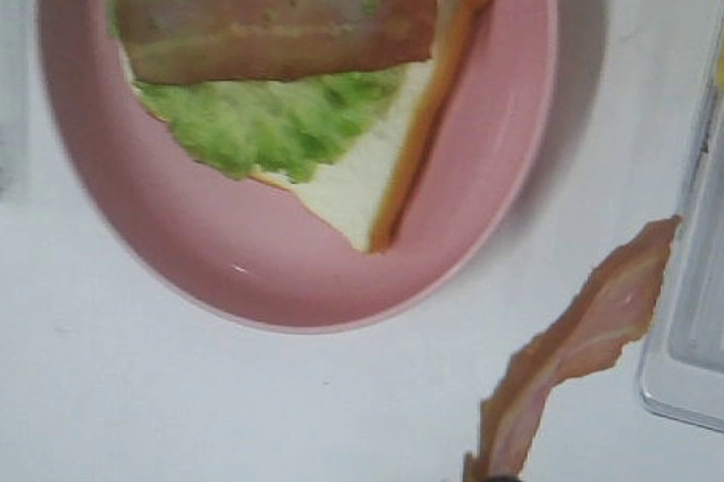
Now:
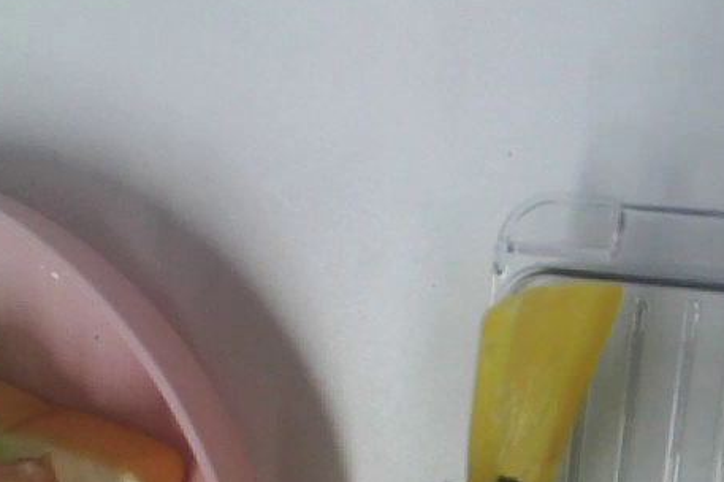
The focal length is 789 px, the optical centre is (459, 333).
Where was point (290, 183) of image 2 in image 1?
out of view
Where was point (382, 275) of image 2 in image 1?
out of view
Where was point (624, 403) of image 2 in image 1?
out of view
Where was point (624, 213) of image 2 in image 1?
out of view
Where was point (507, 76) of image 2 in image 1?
out of view
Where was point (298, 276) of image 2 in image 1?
out of view
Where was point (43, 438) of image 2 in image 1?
out of view
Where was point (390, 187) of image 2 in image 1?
out of view
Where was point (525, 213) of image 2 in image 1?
out of view
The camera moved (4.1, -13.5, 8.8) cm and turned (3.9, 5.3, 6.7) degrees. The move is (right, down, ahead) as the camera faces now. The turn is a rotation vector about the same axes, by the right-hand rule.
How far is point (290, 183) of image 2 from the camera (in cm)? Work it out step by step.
Same point in image 1: out of view, so can't triangulate
Depth ≈ 19.0 cm
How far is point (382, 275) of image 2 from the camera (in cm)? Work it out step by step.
Same point in image 1: out of view, so can't triangulate
Depth ≈ 19.0 cm
